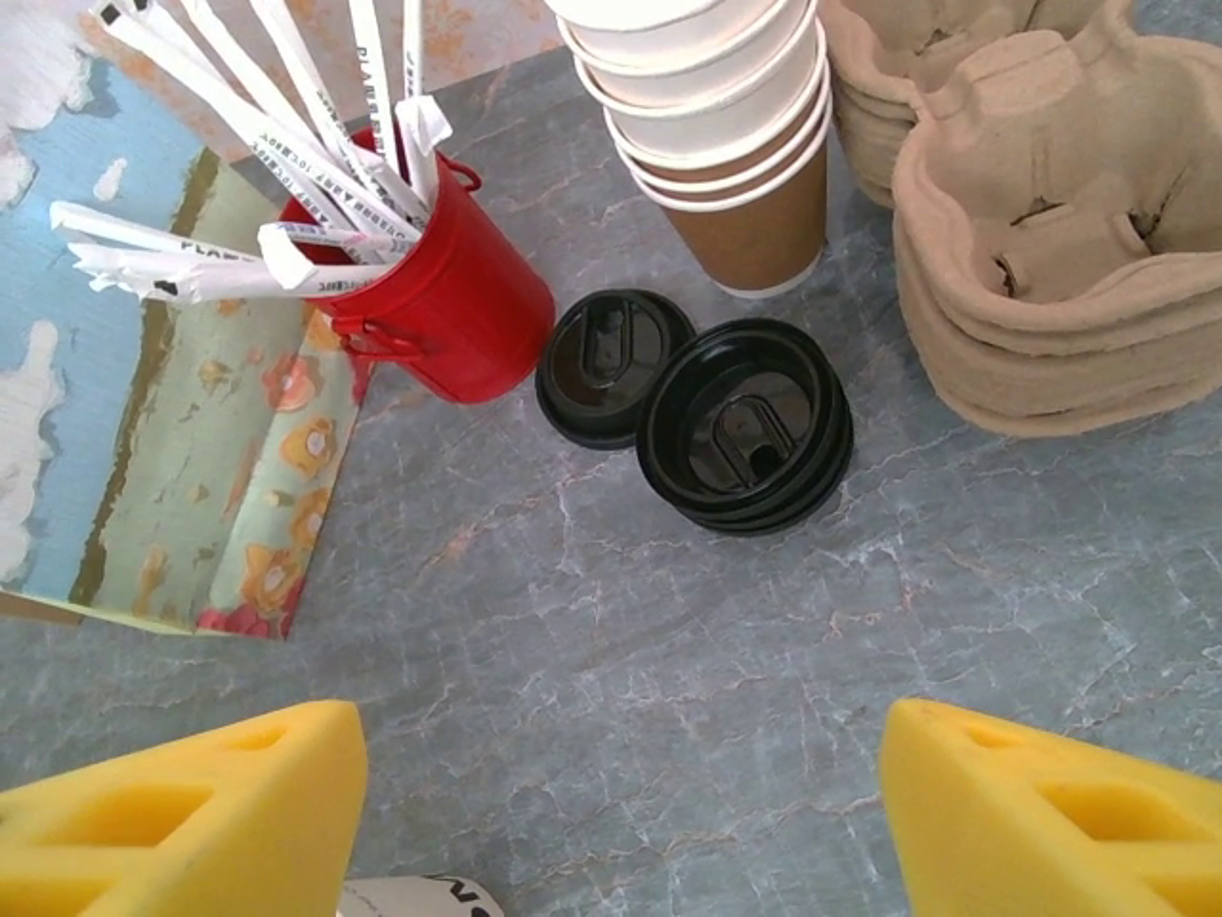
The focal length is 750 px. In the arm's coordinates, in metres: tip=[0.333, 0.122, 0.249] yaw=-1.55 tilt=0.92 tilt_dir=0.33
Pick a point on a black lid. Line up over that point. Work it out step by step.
Black lid: pixel (617, 339)
Where the gripper would land: (840, 761)
Offset right in the image ≈ -0.086 m
Offset up in the image ≈ 0.200 m
Image right, in the arm's axes = (cos(yaw), sin(yaw)) = (cos(-1.55), sin(-1.55)) = (0.021, -1.000)
Image up, in the arm's axes = (-sin(yaw), cos(yaw)) = (1.000, 0.021)
Move = offset right · image right + offset up · image up = -0.086 · (0.021, -1.000) + 0.200 · (1.000, 0.021) = (0.198, 0.090) m
New position = tip + move = (0.333, 0.122) + (0.198, 0.090) = (0.531, 0.212) m
Distance to move = √(0.198² + 0.090²) = 0.217 m
Lined up before moving (within 0.02 m)? 0.217 ≥ 0.02, so no
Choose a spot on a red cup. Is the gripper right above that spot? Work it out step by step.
Red cup: pixel (461, 314)
Where the gripper would land: (840, 761)
Offset right in the image ≈ -0.145 m
Offset up in the image ≈ 0.197 m
Image right, in the arm's axes = (cos(yaw), sin(yaw)) = (cos(-1.55), sin(-1.55)) = (0.021, -1.000)
Image up, in the arm's axes = (-sin(yaw), cos(yaw)) = (1.000, 0.021)
Move = offset right · image right + offset up · image up = -0.145 · (0.021, -1.000) + 0.197 · (1.000, 0.021) = (0.194, 0.149) m
New position = tip + move = (0.333, 0.122) + (0.194, 0.149) = (0.527, 0.271) m
Distance to move = √(0.194² + 0.149²) = 0.245 m
Lined up (within 0.02 m)? 0.245 ≥ 0.02, so no
